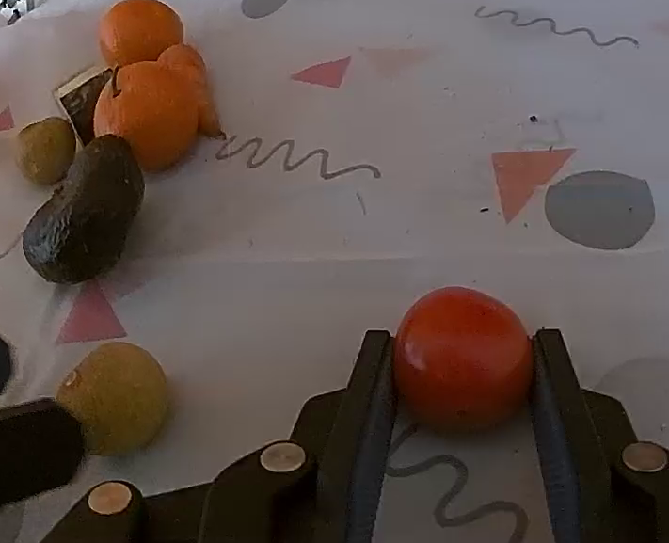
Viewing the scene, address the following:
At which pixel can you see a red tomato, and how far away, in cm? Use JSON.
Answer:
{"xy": [463, 370], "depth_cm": 10.5}

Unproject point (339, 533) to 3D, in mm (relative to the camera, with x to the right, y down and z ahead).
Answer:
(-1, 35, 72)

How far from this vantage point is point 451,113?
0.593 feet

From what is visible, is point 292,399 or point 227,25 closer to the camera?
point 292,399

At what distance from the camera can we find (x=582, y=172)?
0.495ft

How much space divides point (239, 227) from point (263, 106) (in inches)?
2.38

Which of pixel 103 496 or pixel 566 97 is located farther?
pixel 566 97

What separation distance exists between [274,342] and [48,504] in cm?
7.4

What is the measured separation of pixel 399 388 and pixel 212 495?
0.161 feet

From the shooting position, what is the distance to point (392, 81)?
0.199 metres

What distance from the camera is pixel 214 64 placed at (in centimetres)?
23.9

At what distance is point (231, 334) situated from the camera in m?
0.146

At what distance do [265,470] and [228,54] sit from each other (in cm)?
20.5

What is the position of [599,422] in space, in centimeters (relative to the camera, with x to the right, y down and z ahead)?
(4.2, 2.6, 8.6)

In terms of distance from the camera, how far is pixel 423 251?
148 millimetres

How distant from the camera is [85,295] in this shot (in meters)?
0.167

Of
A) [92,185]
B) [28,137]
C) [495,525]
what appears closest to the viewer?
[495,525]

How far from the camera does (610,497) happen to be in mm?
70
